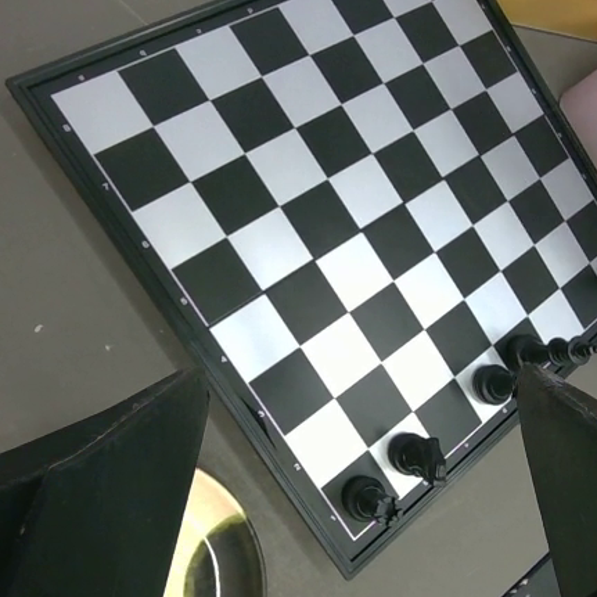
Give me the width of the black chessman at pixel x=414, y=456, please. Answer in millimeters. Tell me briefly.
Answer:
Approximately 22 millimeters.
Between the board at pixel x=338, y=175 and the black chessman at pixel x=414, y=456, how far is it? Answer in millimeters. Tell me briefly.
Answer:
They're about 170 millimeters apart.
